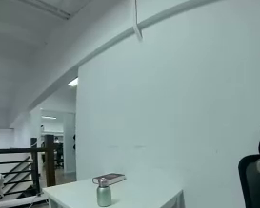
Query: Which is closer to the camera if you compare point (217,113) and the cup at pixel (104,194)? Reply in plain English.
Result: The cup at pixel (104,194) is nearer.
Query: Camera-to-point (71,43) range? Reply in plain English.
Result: Close to 2.31 m.
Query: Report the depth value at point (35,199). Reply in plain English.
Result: Maybe 2.00 m.
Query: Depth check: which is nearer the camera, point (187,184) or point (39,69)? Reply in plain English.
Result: It's point (187,184).
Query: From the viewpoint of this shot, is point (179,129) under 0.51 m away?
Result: No.
